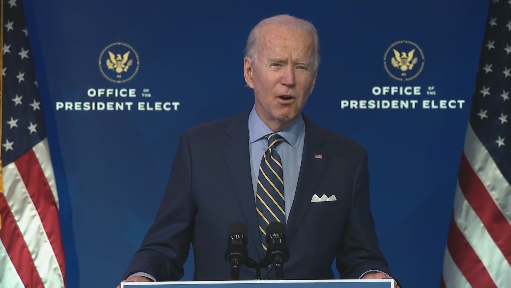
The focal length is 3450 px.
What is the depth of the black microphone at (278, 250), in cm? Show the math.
Edges: (276, 221), (278, 279)
Real size across the view ≈ 13.3 cm
Size in the image = √((278 − 276)² + (279 − 221)²) = 58 px
Depth = focal length × real size / size in the image = 3450 × 13.3 / 58 = 791.1 cm
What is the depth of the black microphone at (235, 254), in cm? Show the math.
Edges: (236, 222), (236, 280)
Real size across the view ≈ 13.4 cm
Size in the image = 280 − 222 = 58 px
Depth = focal length × real size / size in the image = 3450 × 13.4 / 58 = 797.1 cm
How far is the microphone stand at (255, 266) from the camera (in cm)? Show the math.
Edges: (248, 256), (262, 279)
Real size across the view ≈ 6.4 cm
Size in the image = √((262 − 248)² + (279 − 256)²) = 27 px
Depth = focal length × real size / size in the image = 3450 × 6.4 / 27 = 817.8 cm
